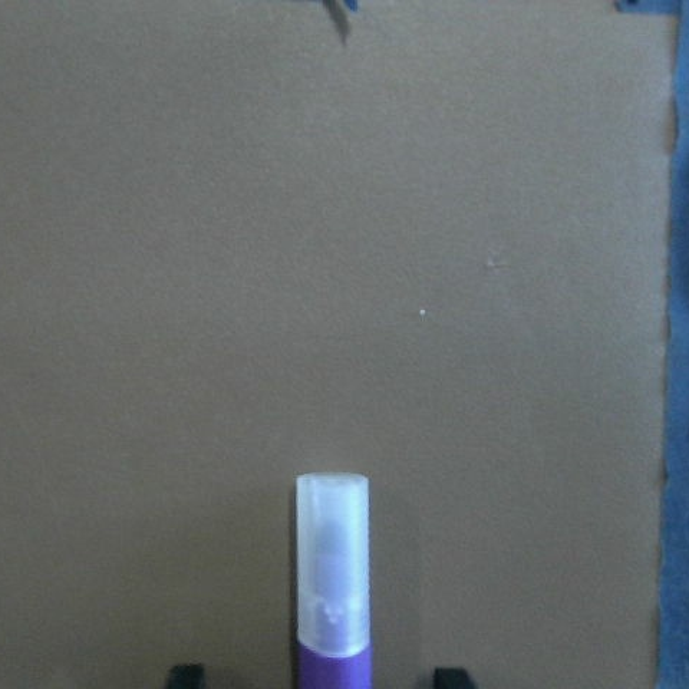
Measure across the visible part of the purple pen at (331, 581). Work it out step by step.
True span ≈ 1.5 cm
Opposite edges: (297, 581), (368, 581)
Apparent span = 368 - 297 = 71 px
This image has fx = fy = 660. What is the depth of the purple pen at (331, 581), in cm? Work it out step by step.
Depth = focal length * true span / apparent span = 660 * 1.5 / 71 = 13.9 cm
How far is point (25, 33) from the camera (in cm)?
15.2
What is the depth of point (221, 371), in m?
0.153
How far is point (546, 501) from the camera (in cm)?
15.5
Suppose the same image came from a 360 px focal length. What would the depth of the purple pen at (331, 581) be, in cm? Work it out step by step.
Depth = focal length * true span / apparent span = 360 * 1.5 / 71 = 7.6 cm
